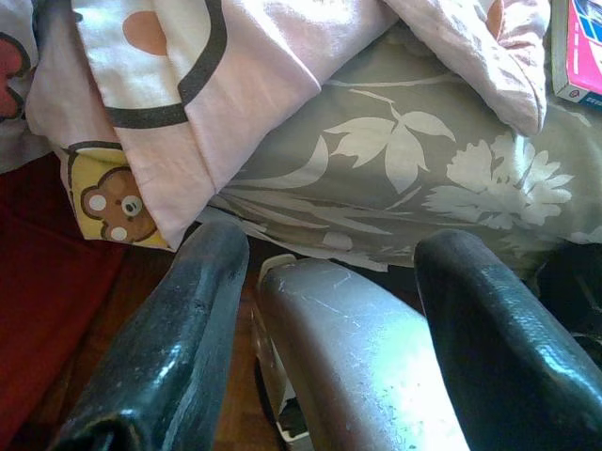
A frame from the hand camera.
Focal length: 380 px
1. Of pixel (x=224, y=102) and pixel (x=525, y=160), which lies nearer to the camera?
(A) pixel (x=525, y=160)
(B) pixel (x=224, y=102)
B
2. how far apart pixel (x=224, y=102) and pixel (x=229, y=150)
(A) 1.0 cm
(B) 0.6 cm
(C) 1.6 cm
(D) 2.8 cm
D
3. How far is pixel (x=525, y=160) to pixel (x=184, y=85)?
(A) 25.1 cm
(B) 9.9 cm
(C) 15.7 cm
A
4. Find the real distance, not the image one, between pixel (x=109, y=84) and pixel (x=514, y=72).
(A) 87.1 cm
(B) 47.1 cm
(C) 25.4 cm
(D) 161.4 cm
C
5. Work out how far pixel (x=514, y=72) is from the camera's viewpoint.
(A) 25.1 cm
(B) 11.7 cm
A
